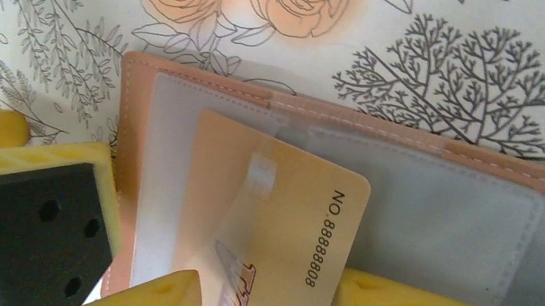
Move the jaws to point at the tan-orange rectangular credit card: how far each way? Use inches. Answer in a sentence.
That's 0.1 in right and 0.7 in up.
Move the jaws to point at the card holder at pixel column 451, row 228: how far each way? Use inches. Answer in a sentence.
That's 1.8 in right and 0.8 in up.
Please tell me the depth of the card holder as seen from the camera. Use inches. Answer in a sentence.
The depth is 3.3 in.
Report the distance the tan-orange rectangular credit card lies ahead of the fingertips along the gripper's heading. Use inches. Tell me briefly.
Roughly 0.3 in ahead of the tips.
